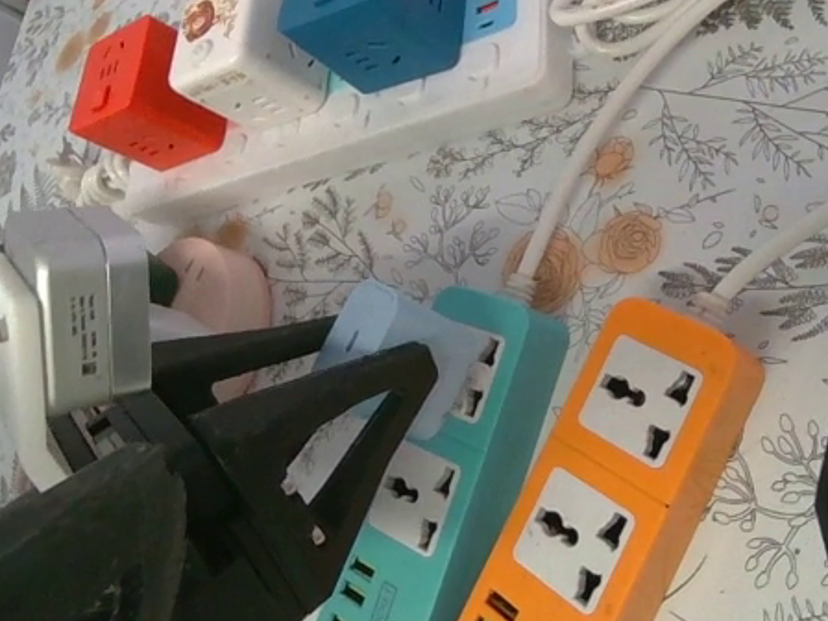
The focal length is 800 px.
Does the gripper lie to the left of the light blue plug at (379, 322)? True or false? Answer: false
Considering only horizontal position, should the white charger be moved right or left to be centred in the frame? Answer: right
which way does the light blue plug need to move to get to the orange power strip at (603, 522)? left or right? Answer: right
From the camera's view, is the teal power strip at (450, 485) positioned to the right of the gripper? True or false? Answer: false
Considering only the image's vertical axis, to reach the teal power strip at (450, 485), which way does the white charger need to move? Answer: down
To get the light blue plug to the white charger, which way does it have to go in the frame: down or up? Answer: up
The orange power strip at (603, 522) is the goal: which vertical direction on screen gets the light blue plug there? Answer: down
